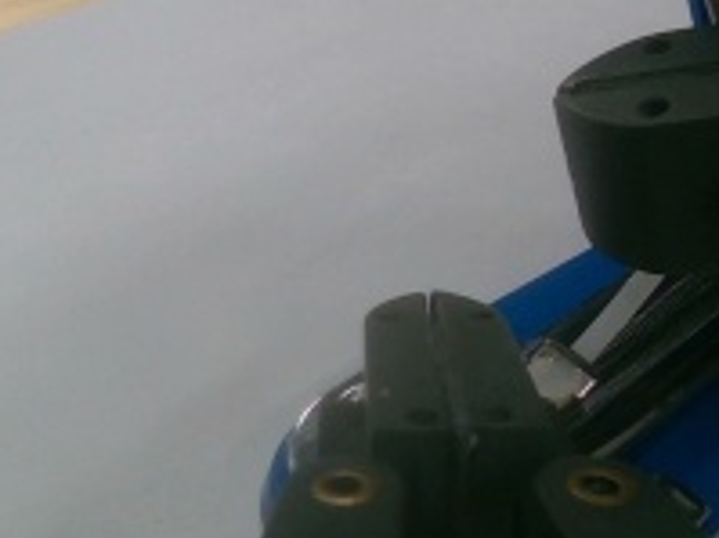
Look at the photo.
From this vantage point, how far off is the point at (207, 45)?
Options: 22.5 cm | 13.2 cm | 38.3 cm
-> 22.5 cm
Depth reading at the point at (457, 9)?
Options: 13.0 cm | 24.5 cm
-> 24.5 cm
What's the camera depth reading for the point at (182, 5)?
Options: 40.6 cm | 69.0 cm | 14.0 cm | 23.9 cm
-> 23.9 cm
Would the point at (399, 84) be more than 10 cm from the camera in this shot?
Options: Yes | No
-> Yes
For the log: distance between the point at (399, 84) and the point at (457, 9)?
Options: 2.7 cm | 4.6 cm
-> 4.6 cm
Work out which of the point at (666, 16) and the point at (648, 250) is closer to the camera.
Options: the point at (666, 16) | the point at (648, 250)
-> the point at (648, 250)
camera to the point at (352, 128) distance pls
Options: 11.4 cm | 36.0 cm | 20.3 cm
-> 20.3 cm
